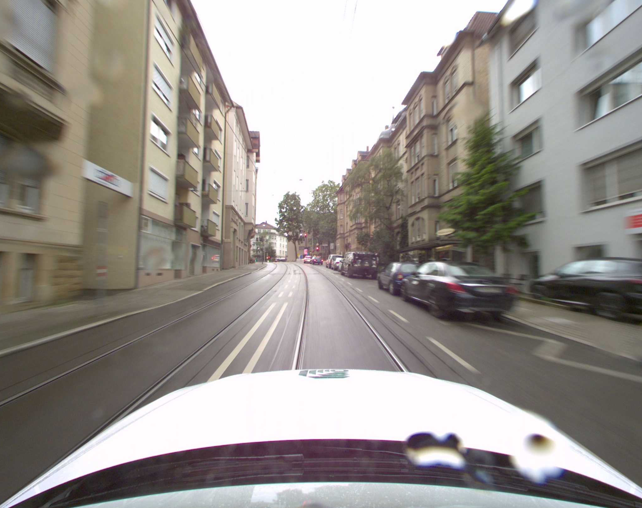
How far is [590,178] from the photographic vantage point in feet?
38.5

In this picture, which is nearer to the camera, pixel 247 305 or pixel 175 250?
pixel 247 305

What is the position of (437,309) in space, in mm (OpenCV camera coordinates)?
(2937, 1382, 7756)

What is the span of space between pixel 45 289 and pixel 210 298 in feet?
15.4

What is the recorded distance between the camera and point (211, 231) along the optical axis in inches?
914

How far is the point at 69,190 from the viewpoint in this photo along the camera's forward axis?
9.95 m

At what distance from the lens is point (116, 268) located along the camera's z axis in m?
13.6

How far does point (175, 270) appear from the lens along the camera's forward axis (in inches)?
733

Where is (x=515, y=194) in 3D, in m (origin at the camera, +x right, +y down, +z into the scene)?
(9.43, -2.86, 14.83)

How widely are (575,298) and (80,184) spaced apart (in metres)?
15.8

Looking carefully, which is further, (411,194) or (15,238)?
(411,194)

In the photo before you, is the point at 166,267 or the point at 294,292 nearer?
the point at 294,292

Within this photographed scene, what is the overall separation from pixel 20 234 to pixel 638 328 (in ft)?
49.5

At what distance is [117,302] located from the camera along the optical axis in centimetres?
1051

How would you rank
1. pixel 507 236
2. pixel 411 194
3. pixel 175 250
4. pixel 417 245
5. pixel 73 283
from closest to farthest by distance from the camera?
pixel 73 283 → pixel 507 236 → pixel 175 250 → pixel 417 245 → pixel 411 194

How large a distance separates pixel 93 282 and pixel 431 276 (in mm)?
14106

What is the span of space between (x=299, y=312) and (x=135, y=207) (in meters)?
10.3

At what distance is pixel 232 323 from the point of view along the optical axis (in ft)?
23.1

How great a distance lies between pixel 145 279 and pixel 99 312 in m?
6.41

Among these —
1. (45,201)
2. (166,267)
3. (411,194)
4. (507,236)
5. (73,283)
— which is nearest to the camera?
(45,201)

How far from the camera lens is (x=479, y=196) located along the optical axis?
576 inches

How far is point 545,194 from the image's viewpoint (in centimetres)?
1361

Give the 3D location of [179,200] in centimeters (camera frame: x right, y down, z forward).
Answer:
(-905, -332, 1928)
